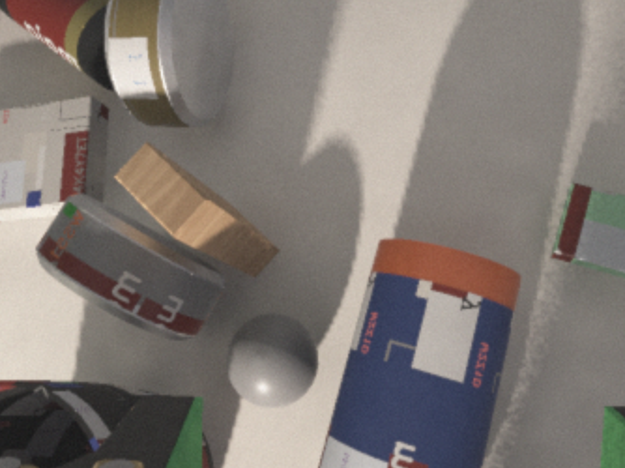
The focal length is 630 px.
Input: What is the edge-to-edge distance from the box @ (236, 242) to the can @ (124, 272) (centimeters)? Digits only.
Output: 0.6
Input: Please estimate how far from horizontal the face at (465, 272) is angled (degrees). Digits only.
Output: 17
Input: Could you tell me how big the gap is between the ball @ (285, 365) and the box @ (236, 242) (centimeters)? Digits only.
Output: 2.4
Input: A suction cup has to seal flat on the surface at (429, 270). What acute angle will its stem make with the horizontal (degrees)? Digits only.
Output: 83
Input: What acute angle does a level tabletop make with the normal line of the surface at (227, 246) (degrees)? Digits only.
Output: 0
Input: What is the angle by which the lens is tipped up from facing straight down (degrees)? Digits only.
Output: 18
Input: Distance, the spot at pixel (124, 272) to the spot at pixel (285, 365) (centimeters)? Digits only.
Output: 8.0
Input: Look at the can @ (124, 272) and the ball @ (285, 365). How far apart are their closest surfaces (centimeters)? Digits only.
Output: 1.5
